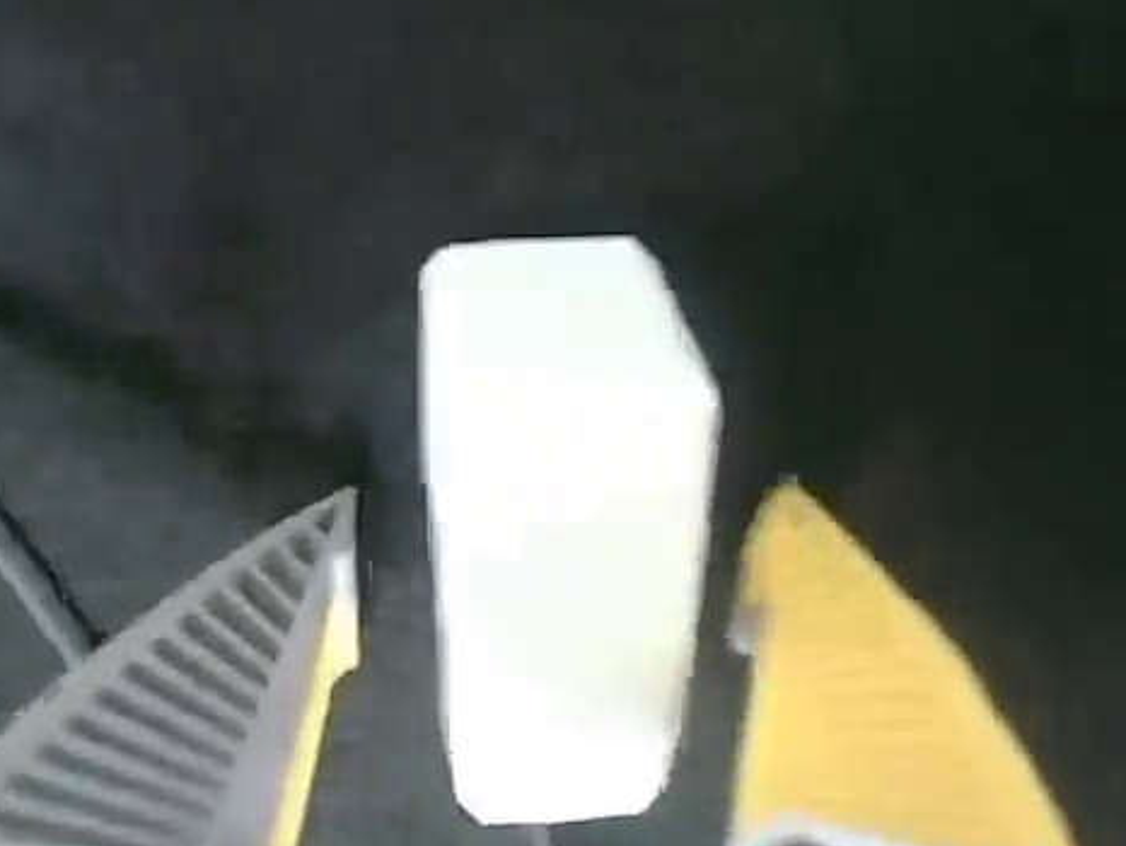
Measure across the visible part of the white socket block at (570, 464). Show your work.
Real size ≈ 5.9 cm
Edges: (570, 238), (570, 820)
Size in the image = 820 - 238 = 582 px
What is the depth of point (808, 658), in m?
0.096
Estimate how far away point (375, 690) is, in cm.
13.5
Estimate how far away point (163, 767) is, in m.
0.086
